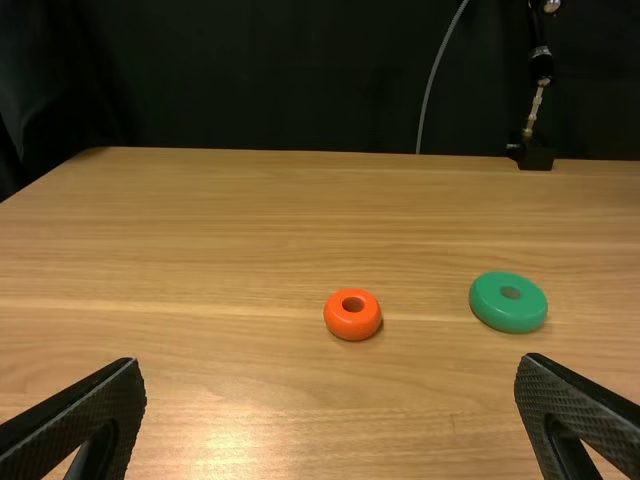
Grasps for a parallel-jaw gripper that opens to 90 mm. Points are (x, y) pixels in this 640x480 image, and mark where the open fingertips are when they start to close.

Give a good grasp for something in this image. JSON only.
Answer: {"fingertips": [[310, 317], [393, 325]]}

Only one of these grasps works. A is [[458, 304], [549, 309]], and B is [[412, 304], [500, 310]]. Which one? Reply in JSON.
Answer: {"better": "A", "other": "finger_hits_object"}

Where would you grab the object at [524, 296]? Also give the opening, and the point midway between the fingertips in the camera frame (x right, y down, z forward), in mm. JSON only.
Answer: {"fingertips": [[456, 289], [558, 326]], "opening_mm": 79, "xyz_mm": [146, 56, 314]}

